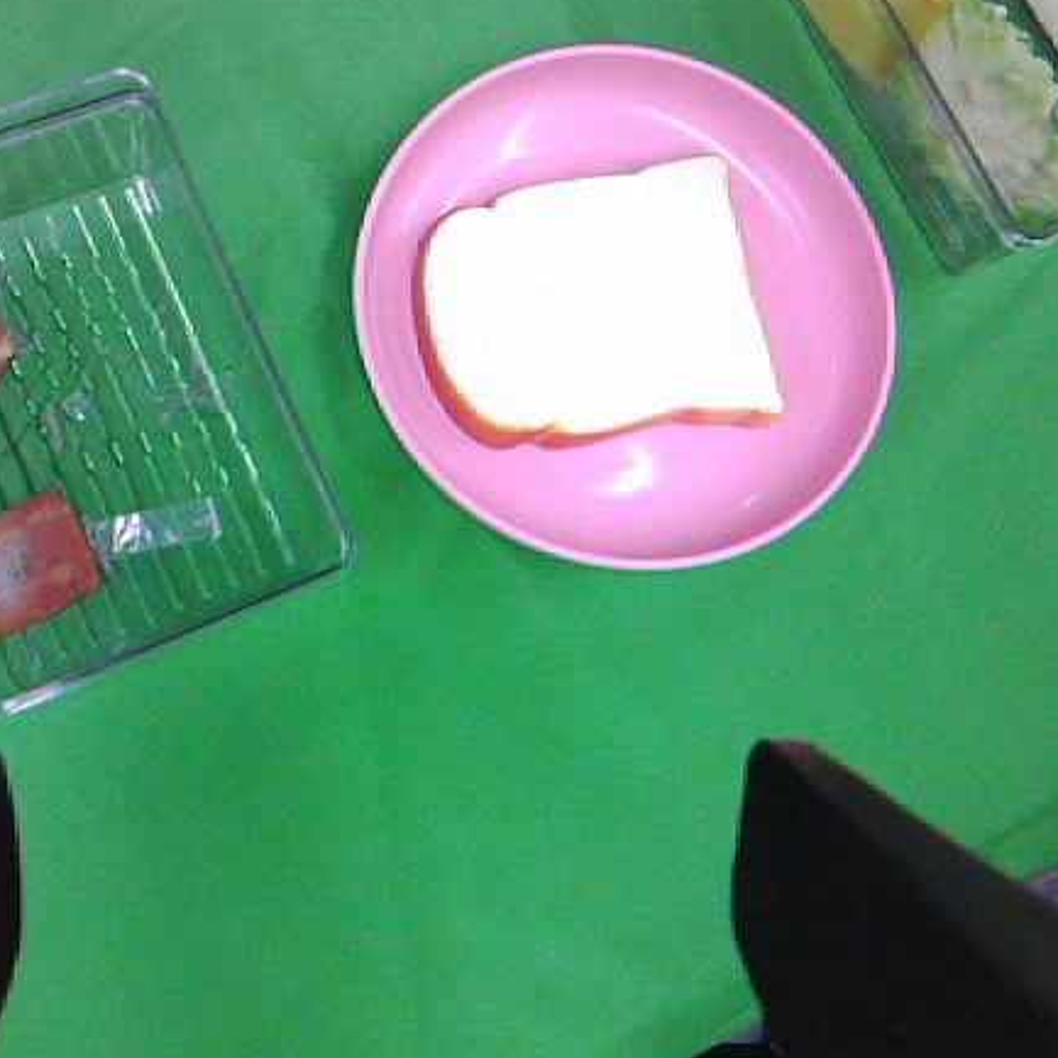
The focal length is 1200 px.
I'm trying to figure out which is smaller in real life, the plate at 680,494 or the bread slice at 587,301. Which is it?
[A] the bread slice
[B] the plate
Answer: A
Which direction on screen, down or up, brings the plate at 680,494 to the bread slice?
[A] up
[B] down
Answer: A
